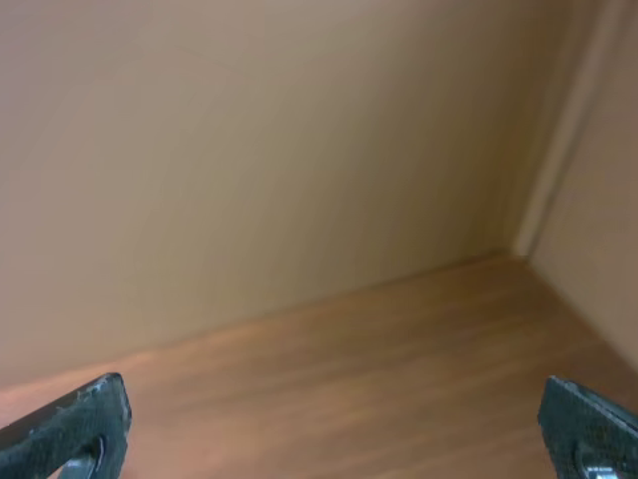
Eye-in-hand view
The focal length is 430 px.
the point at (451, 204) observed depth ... 59.7 centimeters
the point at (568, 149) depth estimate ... 55.7 centimeters
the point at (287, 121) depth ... 44.8 centimeters
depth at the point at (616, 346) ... 53.5 centimeters
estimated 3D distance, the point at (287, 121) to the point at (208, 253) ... 18.4 centimeters
